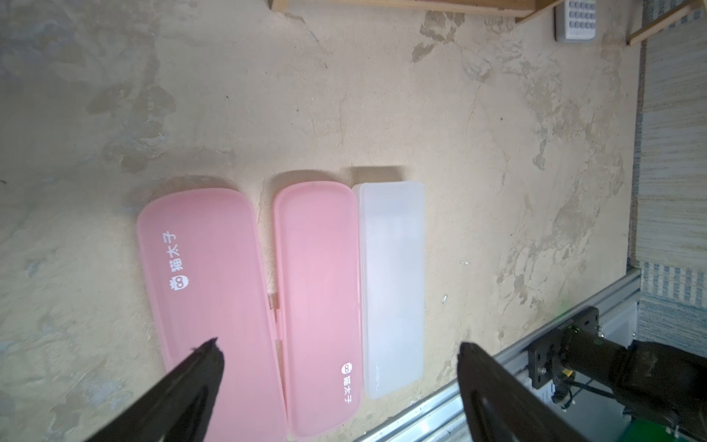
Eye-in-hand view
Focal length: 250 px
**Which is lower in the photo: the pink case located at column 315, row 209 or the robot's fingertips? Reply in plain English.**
In the photo, the robot's fingertips appear lower than the pink case located at column 315, row 209.

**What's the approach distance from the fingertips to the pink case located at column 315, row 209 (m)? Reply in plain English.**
Along the gripper's pointing direction, the pink case located at column 315, row 209 lies ahead of the fingertips by 0.124 m.

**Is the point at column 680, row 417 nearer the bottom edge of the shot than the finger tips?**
Yes.

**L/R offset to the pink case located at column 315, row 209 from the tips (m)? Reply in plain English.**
Compared with the fingertips, the pink case located at column 315, row 209 sits off to the side by 0.024 m left.

